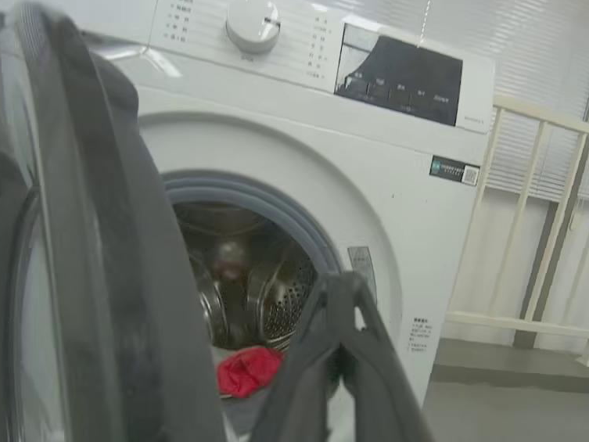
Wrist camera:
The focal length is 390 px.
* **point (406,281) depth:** 18.3 inches
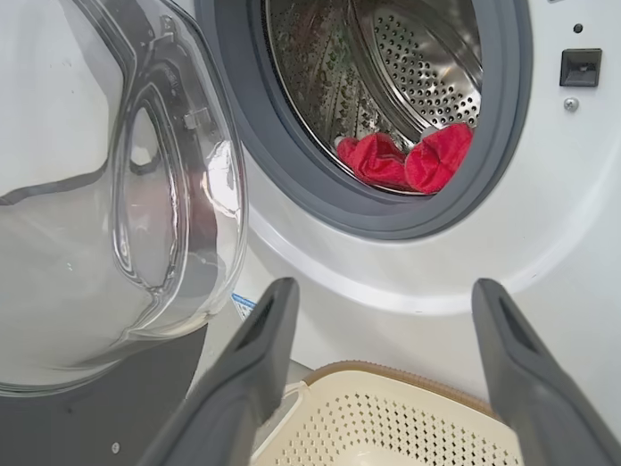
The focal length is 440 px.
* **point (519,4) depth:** 9.8 inches
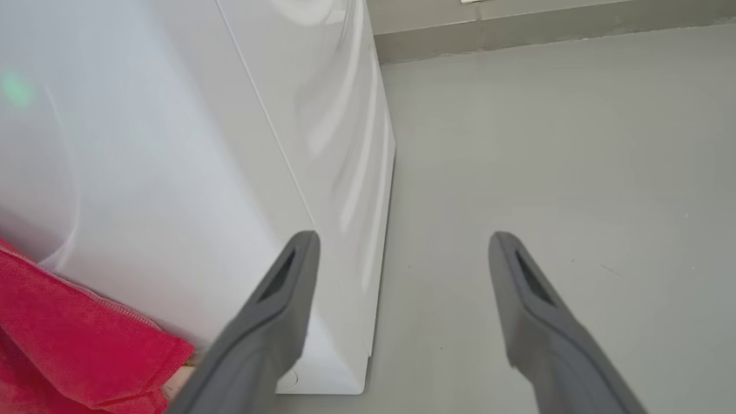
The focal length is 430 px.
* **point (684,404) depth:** 15.0 inches
